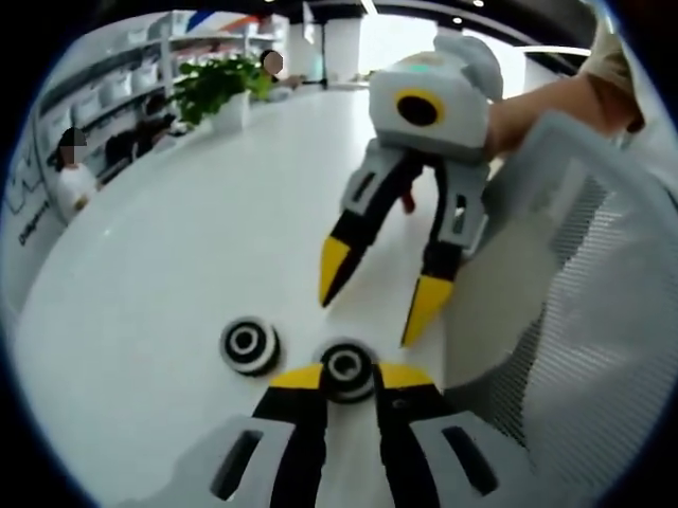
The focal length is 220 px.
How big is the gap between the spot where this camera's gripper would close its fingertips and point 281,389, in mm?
50

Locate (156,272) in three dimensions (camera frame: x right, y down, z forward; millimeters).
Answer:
(-226, 13, 198)

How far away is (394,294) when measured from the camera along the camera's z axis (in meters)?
0.183

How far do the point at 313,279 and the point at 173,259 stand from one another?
0.178 metres

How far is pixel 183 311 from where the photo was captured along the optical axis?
0.167 meters

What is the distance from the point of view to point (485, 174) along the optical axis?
12.2 cm

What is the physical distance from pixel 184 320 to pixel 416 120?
236 mm

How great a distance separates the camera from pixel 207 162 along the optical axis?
41.5cm

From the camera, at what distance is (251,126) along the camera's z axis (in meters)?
0.617

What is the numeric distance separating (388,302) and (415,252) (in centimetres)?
6.6

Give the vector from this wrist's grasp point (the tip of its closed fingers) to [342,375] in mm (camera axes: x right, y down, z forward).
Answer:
(-6, 9, 6)

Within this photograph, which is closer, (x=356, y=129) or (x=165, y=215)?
(x=165, y=215)

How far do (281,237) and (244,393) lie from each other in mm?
157

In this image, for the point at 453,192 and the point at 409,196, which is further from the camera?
the point at 409,196

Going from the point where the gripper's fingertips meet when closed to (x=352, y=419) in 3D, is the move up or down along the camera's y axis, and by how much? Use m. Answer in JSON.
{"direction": "down", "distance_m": 0.043}

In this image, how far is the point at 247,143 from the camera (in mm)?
474

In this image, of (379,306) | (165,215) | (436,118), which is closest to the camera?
(436,118)

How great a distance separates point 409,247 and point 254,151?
0.397 meters

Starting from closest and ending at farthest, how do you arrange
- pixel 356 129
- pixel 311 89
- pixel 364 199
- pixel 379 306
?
pixel 364 199
pixel 379 306
pixel 356 129
pixel 311 89

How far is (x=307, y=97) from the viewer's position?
108.3 cm

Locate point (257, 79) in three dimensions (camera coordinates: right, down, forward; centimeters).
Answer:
(-27.5, -56.6, 49.3)

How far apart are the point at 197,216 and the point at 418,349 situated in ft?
1.037

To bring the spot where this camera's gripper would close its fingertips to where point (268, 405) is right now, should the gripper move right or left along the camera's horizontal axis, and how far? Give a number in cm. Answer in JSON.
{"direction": "left", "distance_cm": 3.1}

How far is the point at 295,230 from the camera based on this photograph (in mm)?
238

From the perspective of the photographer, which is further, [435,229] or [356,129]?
[356,129]

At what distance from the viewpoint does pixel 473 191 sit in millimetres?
123

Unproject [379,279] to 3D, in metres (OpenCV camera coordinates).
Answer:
(0.029, 0.016, 0.193)
